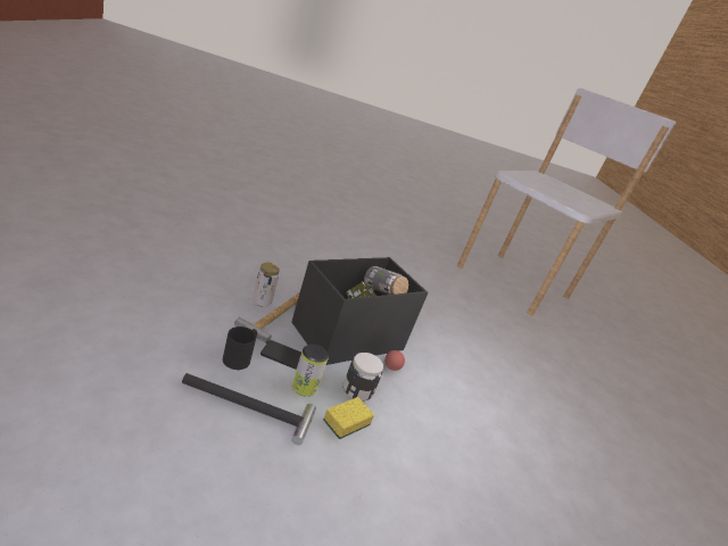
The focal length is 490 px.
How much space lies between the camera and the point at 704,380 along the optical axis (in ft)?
6.49

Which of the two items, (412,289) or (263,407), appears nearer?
(263,407)

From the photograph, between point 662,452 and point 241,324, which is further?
point 662,452

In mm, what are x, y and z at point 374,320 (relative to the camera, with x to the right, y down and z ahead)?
(30, 132, 1363)

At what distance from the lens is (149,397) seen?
1.08 m

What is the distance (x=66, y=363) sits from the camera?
3.592 feet

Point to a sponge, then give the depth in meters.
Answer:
(348,418), 1.157 meters

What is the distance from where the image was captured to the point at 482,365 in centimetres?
158.8

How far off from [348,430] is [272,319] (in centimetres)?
43.9

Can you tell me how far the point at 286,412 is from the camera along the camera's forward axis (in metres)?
1.13

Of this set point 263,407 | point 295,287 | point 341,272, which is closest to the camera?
point 263,407

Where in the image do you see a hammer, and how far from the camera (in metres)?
(267, 320), 1.416 metres

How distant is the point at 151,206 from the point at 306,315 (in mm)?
862

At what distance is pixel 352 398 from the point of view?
1.27 m

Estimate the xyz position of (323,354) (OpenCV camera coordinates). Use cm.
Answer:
(-9.9, 20.0, 119.7)

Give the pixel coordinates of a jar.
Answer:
[265,284]

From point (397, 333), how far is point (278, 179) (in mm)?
1351

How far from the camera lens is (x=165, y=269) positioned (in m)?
1.52

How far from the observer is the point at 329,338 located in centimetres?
131.5

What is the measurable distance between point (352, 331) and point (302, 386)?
21.2 centimetres
